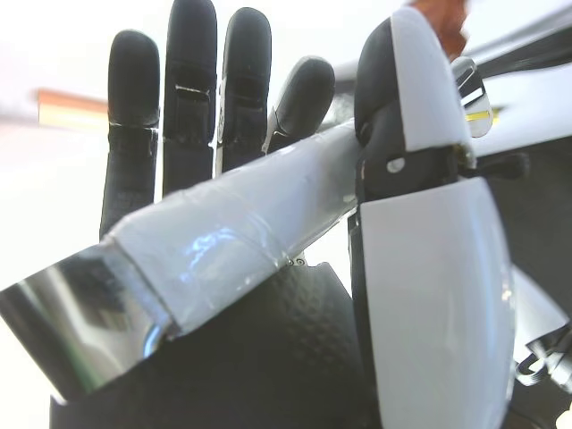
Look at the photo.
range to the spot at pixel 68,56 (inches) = 7
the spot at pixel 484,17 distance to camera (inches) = 7
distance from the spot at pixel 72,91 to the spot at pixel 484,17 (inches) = 12
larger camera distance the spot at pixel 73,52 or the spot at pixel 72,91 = spot at pixel 72,91
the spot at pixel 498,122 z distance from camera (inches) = 15
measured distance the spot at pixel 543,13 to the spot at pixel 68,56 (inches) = 12
